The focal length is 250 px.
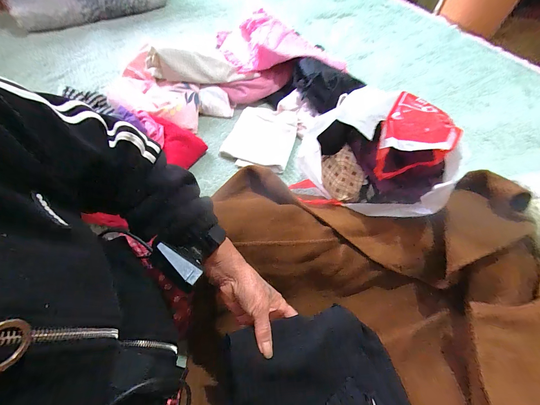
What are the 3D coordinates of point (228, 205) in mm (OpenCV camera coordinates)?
(-73, 6, 439)

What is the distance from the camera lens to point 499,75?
2.885 feet

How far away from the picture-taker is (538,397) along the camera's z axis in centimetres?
33.2

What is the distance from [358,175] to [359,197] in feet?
0.159

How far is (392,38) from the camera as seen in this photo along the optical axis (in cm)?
100.6

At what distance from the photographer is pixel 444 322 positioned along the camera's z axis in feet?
1.433

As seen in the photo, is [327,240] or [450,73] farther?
[450,73]

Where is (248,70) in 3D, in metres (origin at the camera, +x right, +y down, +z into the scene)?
(-0.065, -0.404, 0.755)

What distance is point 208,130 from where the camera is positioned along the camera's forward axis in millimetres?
712

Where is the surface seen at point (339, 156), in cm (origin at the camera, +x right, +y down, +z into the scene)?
(15.3, -10.2, 53.9)

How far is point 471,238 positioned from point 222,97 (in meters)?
0.698

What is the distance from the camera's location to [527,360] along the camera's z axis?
0.351m

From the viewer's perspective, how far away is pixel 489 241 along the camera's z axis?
39.9 centimetres

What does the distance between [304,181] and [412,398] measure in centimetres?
43.2

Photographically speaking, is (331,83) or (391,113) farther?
(331,83)

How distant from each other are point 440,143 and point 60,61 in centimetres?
97.5

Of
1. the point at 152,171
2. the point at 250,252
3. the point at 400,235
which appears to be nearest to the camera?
the point at 152,171

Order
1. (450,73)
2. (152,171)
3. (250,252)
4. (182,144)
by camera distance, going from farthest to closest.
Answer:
(450,73)
(182,144)
(250,252)
(152,171)

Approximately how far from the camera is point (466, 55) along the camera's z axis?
37.31 inches

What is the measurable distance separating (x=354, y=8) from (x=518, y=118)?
84.2 cm

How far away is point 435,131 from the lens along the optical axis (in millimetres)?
388

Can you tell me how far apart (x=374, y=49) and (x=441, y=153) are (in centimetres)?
82.6

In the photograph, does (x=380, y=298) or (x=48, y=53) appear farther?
(x=48, y=53)
